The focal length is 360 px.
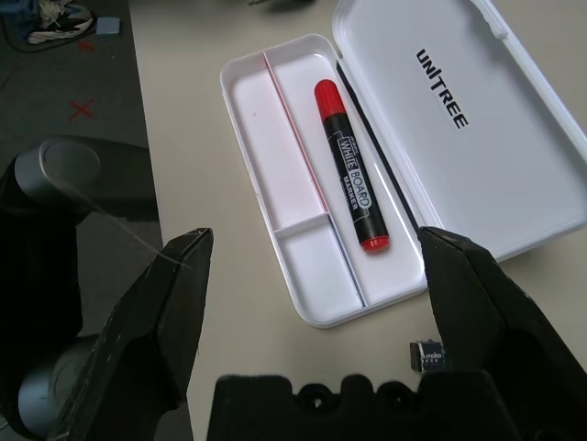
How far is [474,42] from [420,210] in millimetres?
92

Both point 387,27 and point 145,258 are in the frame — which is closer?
point 387,27

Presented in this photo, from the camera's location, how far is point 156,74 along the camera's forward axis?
0.916 ft

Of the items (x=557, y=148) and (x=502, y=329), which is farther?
(x=557, y=148)

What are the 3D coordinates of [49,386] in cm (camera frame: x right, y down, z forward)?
(-20.8, 14.5, 31.3)

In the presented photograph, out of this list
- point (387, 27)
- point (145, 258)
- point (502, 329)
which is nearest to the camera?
point (502, 329)

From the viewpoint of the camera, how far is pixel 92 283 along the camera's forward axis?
3.298 ft

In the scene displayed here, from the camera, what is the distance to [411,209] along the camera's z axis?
21.8 centimetres

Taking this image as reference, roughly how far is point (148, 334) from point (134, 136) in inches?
46.90

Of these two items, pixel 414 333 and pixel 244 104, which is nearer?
pixel 414 333

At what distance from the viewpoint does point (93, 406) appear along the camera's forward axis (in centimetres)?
6.1

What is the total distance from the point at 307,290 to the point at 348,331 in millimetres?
33

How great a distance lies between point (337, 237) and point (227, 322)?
83mm

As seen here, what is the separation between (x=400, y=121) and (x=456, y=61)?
47 millimetres

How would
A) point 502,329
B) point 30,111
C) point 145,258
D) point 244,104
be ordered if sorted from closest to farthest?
1. point 502,329
2. point 244,104
3. point 145,258
4. point 30,111

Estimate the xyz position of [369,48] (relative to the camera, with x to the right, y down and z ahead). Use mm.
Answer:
(54, -115, 242)

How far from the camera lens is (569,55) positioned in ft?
0.832

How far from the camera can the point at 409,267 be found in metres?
0.215

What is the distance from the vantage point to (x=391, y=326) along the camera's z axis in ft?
0.683

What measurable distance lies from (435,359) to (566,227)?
0.090 m

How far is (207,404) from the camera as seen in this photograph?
201 millimetres

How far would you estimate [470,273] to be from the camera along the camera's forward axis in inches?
3.53

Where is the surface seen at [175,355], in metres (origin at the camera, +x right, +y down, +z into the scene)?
(-0.027, 0.032, 0.085)
